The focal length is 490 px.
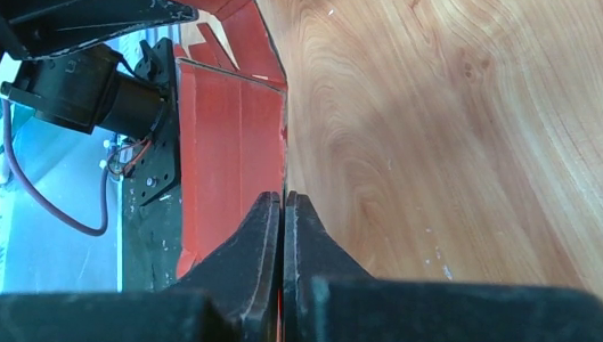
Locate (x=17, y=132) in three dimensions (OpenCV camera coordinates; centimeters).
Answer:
(-53.3, -7.2, 88.9)

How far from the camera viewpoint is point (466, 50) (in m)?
0.31

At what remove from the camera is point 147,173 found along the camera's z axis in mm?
512

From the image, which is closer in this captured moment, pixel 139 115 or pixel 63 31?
pixel 63 31

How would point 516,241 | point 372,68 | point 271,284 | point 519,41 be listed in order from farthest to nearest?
point 372,68 > point 519,41 > point 516,241 > point 271,284

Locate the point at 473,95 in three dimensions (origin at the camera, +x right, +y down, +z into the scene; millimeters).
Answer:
(103, -46, 296)

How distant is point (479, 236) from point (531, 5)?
138 mm

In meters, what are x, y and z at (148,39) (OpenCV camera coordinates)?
(-0.191, -0.165, 0.597)

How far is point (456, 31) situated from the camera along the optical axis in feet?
1.03

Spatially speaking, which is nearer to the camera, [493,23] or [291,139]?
[493,23]

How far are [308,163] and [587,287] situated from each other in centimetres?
19.9

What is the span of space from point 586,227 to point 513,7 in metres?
0.14

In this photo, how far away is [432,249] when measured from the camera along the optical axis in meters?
0.29

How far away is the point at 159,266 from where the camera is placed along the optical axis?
1.522 feet

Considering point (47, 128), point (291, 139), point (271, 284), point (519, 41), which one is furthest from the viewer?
point (47, 128)

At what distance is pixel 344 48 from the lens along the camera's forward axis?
37.8 centimetres

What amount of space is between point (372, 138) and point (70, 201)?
18.86 inches

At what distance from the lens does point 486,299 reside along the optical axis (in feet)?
0.11

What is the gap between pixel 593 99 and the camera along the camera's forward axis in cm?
25.1

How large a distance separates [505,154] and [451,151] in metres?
0.03

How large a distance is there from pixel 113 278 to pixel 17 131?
1.748 feet

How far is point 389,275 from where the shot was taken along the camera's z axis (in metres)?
0.30
